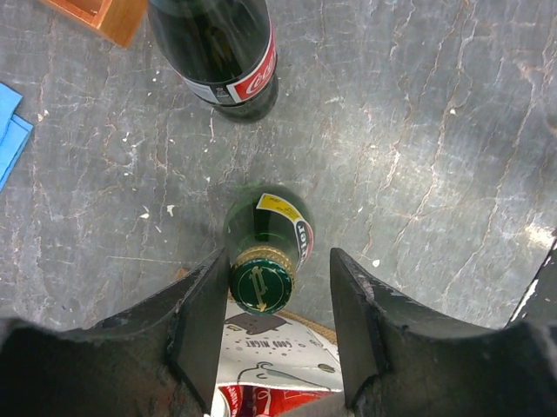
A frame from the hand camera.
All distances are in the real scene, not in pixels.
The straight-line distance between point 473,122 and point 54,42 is 15.2 inches.
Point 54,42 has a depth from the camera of 11.7 inches.
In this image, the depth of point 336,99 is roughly 12.1 inches.
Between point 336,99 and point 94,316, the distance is 12.4 inches.
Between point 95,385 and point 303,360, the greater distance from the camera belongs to point 303,360.
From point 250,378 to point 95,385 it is 5.9 inches.
